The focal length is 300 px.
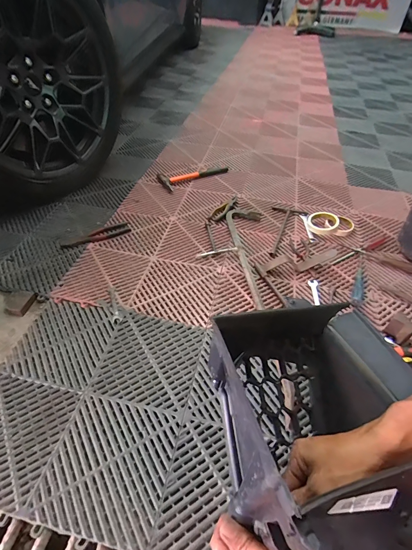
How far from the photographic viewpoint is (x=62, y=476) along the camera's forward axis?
1.637ft

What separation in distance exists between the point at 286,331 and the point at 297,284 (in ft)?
1.35

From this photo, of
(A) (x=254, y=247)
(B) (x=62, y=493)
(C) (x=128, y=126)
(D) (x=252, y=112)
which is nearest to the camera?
(B) (x=62, y=493)

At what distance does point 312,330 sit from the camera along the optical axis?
45.5cm

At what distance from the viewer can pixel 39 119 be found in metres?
0.99

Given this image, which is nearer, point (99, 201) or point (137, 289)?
point (137, 289)

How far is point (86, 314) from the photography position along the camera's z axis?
72.8 centimetres

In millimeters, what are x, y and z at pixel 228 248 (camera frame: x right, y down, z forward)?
(67, -79, 907)

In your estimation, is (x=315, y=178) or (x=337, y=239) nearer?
(x=337, y=239)

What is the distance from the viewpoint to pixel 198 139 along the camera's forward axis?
1535mm

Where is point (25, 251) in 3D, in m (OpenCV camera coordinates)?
(-0.525, -0.067, 0.885)

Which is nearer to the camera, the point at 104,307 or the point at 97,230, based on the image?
the point at 104,307

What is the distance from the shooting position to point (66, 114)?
3.435ft

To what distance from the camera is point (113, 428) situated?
1.826ft

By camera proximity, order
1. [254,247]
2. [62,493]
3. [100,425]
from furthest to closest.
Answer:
[254,247] → [100,425] → [62,493]

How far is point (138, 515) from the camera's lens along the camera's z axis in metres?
0.47

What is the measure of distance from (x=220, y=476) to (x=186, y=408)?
0.12 meters

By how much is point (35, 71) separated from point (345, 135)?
61.08 inches

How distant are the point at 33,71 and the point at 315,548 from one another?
1.25 m

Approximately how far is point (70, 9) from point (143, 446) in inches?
48.09

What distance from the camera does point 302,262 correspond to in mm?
879

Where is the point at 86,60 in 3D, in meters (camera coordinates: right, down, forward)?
(-0.411, -0.739, 1.048)

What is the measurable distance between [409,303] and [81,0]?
1.30 m
